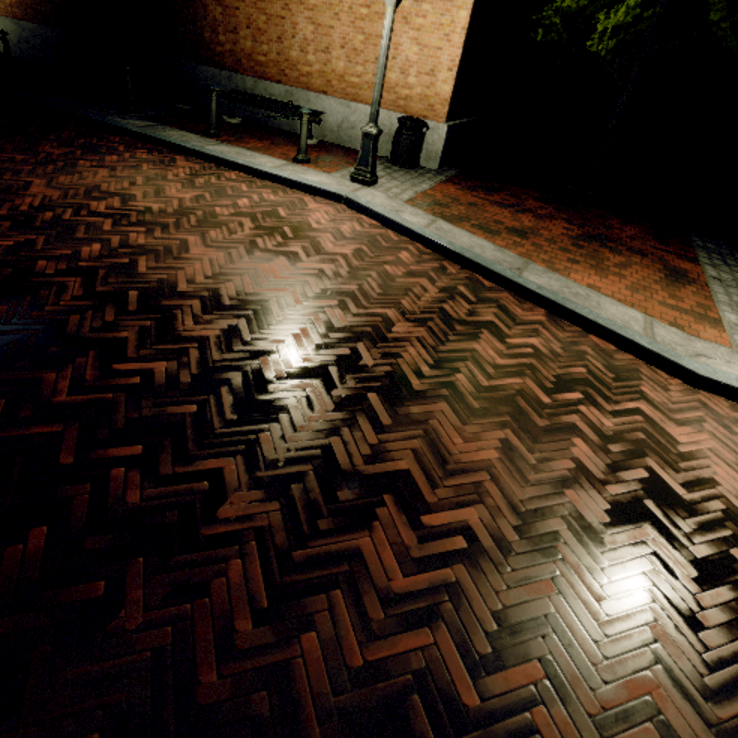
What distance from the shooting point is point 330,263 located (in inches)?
218

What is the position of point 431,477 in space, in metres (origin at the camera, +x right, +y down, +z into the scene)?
(0.39, 0.69, 3.07)

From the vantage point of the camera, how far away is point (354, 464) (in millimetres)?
3049

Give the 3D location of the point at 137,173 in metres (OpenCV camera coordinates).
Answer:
(-3.43, -2.89, 6.99)

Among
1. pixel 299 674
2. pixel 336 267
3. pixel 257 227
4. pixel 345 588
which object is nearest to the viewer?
pixel 299 674

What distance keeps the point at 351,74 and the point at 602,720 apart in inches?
428

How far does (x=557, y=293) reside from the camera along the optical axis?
18.1 ft

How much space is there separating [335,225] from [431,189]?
2.84 metres

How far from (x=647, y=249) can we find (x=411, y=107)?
5.25 meters

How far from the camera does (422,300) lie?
5131mm

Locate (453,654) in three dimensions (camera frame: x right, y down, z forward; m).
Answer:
(0.38, 1.30, 2.20)

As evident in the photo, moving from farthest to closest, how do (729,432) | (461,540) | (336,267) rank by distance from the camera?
(336,267), (729,432), (461,540)

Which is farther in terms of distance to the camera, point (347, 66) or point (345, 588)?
point (347, 66)

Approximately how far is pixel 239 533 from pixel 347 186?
6.49 metres

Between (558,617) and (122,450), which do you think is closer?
(558,617)

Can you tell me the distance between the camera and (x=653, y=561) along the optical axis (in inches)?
112

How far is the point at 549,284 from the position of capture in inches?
226

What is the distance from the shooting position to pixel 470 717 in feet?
6.61

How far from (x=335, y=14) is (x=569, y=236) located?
21.2 feet

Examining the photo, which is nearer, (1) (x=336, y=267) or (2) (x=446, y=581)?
(2) (x=446, y=581)

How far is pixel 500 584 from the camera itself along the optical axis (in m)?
2.54

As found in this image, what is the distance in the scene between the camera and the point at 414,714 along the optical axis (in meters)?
1.98

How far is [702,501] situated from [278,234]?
502cm
